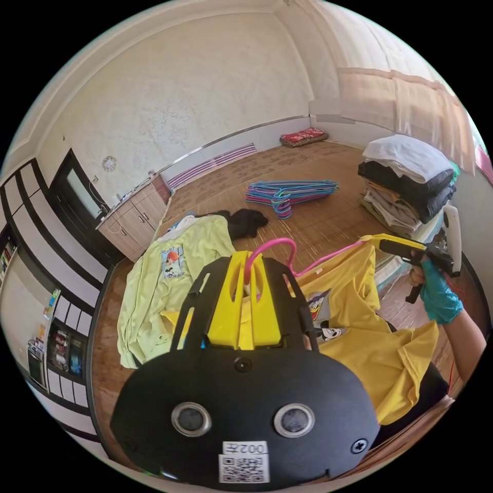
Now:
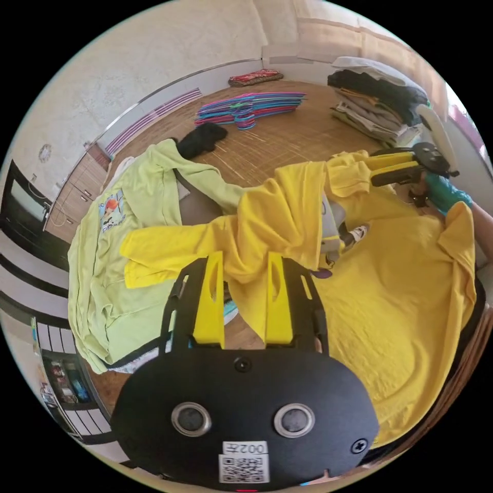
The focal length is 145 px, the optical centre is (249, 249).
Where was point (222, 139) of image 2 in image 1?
[263, 227]
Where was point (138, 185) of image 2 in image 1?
[197, 253]
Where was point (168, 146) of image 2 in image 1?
[221, 226]
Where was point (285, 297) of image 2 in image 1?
moved
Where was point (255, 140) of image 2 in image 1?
[287, 235]
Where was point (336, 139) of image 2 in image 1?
[352, 241]
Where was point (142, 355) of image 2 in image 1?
hidden
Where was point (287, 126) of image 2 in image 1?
[316, 220]
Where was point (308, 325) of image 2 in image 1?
on the gripper
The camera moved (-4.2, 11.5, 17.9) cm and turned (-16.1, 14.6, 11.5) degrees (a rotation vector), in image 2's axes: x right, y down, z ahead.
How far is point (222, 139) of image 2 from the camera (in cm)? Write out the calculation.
In image 1: (263, 227)
Lens distortion: too large to triangulate
Estimated depth ≈ 43.9 cm
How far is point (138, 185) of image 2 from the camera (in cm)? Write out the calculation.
In image 1: (197, 253)
Lens distortion: too large to triangulate
Estimated depth ≈ 33.9 cm
